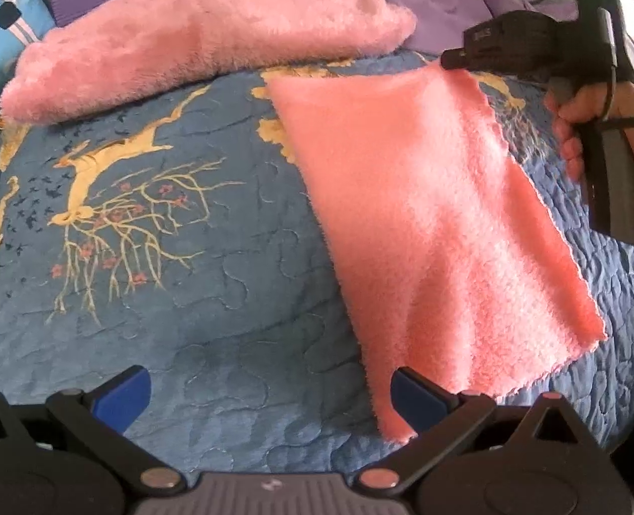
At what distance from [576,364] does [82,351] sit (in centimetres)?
35.2

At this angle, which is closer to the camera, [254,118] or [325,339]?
[325,339]

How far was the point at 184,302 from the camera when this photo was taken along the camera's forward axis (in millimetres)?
222

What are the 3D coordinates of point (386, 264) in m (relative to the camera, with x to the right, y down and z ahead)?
(0.044, 0.004, 0.232)

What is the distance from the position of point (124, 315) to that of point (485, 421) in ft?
0.71

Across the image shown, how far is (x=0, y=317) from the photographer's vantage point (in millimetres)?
216

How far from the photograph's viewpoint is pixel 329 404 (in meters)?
0.20

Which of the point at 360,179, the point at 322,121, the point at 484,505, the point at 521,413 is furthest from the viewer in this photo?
the point at 322,121

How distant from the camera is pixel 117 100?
0.960 feet

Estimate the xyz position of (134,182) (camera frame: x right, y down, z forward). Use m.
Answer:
(-0.143, -0.062, 0.268)

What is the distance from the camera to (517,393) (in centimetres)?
20.7

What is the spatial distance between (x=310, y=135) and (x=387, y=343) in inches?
6.89

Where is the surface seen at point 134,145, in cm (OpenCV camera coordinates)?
(-15.4, -9.9, 28.5)

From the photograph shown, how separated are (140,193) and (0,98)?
0.19 meters

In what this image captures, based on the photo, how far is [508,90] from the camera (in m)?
0.39

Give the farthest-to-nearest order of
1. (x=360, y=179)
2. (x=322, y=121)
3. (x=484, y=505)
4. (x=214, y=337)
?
1. (x=322, y=121)
2. (x=360, y=179)
3. (x=214, y=337)
4. (x=484, y=505)

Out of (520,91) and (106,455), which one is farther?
(520,91)

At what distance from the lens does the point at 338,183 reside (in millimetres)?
265

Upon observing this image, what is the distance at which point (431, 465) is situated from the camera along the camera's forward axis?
6.4 centimetres

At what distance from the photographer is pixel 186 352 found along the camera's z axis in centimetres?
20.8

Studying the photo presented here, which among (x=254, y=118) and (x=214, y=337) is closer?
(x=214, y=337)

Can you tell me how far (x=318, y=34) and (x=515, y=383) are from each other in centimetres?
35.0
